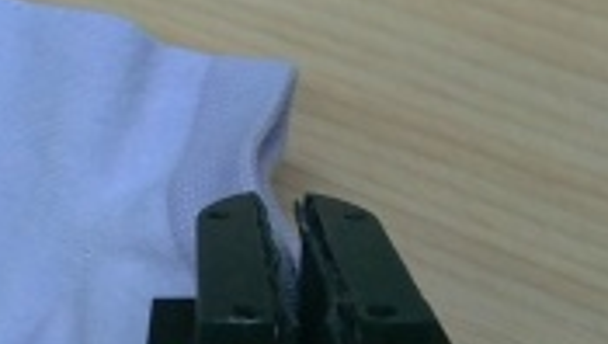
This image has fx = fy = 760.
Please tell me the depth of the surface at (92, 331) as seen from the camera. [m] ~0.118 metres
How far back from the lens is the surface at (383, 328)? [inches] ~3.0 inches
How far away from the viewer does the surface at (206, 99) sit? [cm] ~14.6 centimetres
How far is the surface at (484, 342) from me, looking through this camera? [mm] ~140 millimetres
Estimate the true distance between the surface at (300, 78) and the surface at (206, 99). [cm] ~3.2 centimetres
